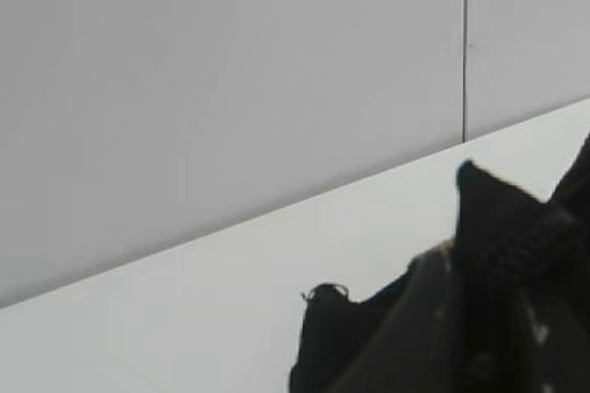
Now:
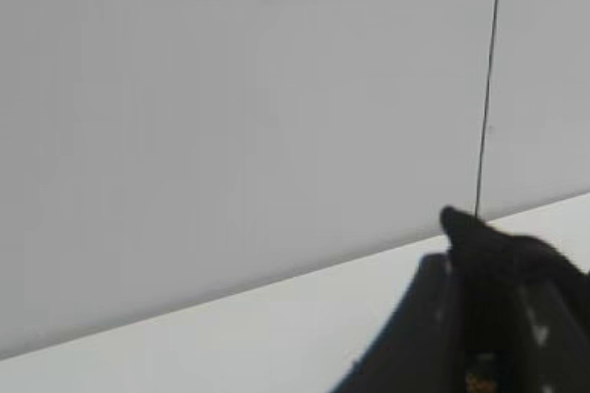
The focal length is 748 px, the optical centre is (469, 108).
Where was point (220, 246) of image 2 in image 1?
[207, 182]
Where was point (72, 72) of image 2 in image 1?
[30, 15]
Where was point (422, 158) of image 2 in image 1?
[403, 80]
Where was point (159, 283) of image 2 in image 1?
[149, 223]
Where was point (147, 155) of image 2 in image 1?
[120, 95]
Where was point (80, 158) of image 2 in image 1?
[50, 103]
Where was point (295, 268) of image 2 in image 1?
[285, 198]
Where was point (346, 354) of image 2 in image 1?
[342, 276]
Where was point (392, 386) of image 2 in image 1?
on the gripper
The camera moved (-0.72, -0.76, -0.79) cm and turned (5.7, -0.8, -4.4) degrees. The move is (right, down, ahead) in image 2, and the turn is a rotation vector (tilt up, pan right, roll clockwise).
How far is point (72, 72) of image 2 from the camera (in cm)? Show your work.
Same point in image 1: (30, 15)
Lens distortion: small
Without the rotation = (30, 15) rotated by (-5.7, 0.8, 4.4) degrees = (53, 58)
Parallax in x = 53 - 72 = -19 px
Pixels from centre = 53 - 469 = -416 px
Depth = (focal length * move right - pixels from centre * move ahead) / parallax = (748 * (-0.72) - (-416) * (-0.79)) / (-19) = (-538.56 - 328.64) / (-19) = -867.2 / (-19) = 45.6 cm
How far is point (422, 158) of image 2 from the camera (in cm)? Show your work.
Same point in image 1: (403, 80)
Lens distortion: small
Without the rotation = (403, 80) rotated by (-5.7, 0.8, 4.4) degrees = (413, 150)
Parallax in x = 413 - 422 = -9 px, too small to triangulate
Depth: about 64.8 cm
